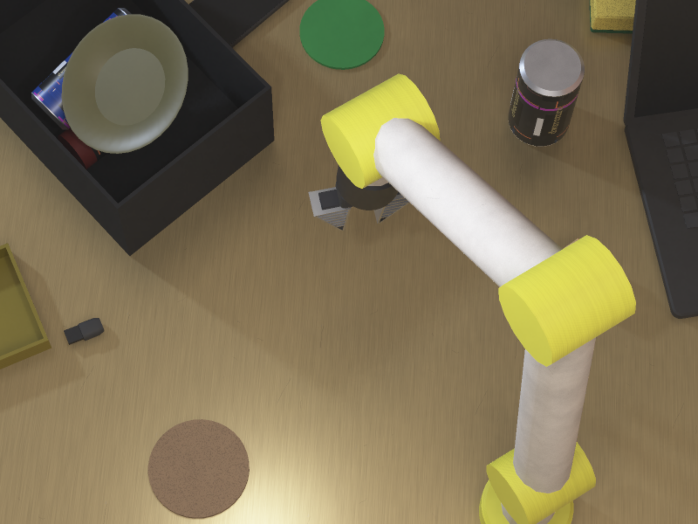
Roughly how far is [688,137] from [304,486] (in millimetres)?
556

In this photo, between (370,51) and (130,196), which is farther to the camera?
(370,51)

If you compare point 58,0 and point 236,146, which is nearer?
point 236,146

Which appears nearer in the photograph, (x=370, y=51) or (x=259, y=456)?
(x=259, y=456)

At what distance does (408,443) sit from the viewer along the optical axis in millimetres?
1718

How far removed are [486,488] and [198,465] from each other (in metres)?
0.284

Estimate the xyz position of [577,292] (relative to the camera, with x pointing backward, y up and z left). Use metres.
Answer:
(-1.221, -0.021, -0.161)

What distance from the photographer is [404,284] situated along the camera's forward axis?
70.20 inches

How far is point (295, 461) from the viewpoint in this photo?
5.608 feet

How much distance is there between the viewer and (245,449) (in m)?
1.709

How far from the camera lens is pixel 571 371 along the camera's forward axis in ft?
4.277

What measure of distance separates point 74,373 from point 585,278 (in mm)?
688

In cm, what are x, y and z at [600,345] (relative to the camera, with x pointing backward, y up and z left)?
(-176.1, -8.5, -25.7)

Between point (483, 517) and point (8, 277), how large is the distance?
1.787ft

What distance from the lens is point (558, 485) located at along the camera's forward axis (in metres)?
1.523

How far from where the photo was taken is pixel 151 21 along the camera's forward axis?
1737 millimetres

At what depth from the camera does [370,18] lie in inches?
74.72
